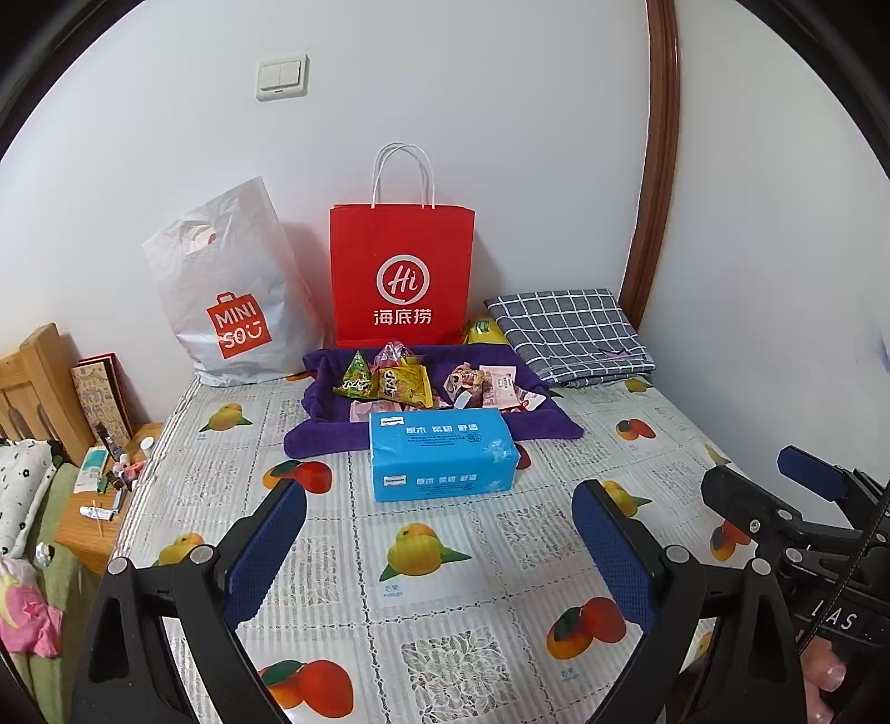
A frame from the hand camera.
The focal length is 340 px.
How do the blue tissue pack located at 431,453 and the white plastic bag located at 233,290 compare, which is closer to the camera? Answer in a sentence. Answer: Looking at the blue tissue pack located at 431,453 and the white plastic bag located at 233,290, the camera sits closer to the blue tissue pack.
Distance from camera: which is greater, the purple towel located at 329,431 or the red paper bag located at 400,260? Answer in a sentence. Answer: Of the purple towel located at 329,431 and the red paper bag located at 400,260, the one sitting further away is the red paper bag.
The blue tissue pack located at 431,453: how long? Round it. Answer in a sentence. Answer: The longest measurement of the blue tissue pack located at 431,453 is around 15 cm.
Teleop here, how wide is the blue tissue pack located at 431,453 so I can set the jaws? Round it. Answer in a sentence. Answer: The width across the blue tissue pack located at 431,453 works out to 10 cm.
